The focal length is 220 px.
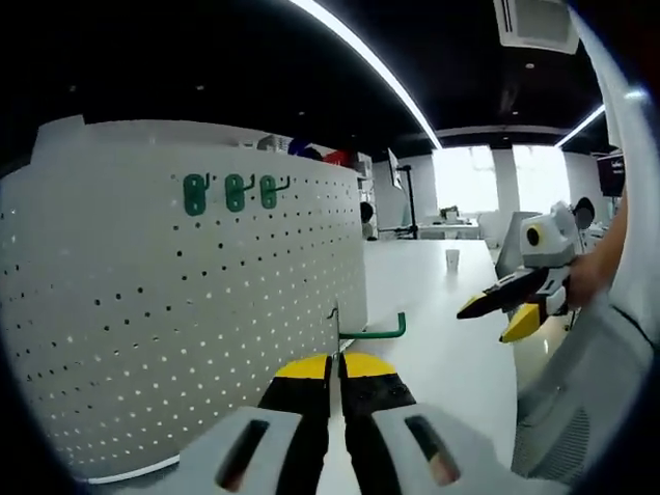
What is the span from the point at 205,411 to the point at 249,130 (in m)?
3.536

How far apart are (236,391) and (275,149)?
2937 millimetres

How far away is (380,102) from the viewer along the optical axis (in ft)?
10.096

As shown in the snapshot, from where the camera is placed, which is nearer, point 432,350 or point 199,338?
point 199,338

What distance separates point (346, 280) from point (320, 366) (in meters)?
0.348

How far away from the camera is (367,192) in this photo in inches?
193.45

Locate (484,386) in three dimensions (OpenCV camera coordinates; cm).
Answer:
(24.9, 22.3, 23.4)

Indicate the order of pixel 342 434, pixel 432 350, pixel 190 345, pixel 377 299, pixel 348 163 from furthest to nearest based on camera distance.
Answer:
pixel 348 163 → pixel 377 299 → pixel 432 350 → pixel 342 434 → pixel 190 345

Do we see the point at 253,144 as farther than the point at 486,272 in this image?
Yes

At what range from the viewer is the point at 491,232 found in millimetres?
4532

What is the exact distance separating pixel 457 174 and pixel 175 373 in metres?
6.264

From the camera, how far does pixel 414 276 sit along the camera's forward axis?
872 mm

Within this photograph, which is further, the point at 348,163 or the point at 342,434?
the point at 348,163

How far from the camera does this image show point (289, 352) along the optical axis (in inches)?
12.09

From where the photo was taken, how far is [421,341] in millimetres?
411

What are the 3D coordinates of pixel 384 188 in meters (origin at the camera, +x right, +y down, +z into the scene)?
(1.454, -1.586, 5.615)

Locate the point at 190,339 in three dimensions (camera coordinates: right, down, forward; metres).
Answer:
(-0.152, 0.100, 0.188)

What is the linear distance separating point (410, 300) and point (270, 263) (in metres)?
0.510

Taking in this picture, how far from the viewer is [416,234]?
214.0cm

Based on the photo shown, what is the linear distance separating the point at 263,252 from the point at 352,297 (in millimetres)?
245

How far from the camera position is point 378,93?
9.221 feet

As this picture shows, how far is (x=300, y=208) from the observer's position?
0.327 m

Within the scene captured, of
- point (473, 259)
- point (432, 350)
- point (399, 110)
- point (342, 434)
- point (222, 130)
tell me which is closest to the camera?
point (342, 434)
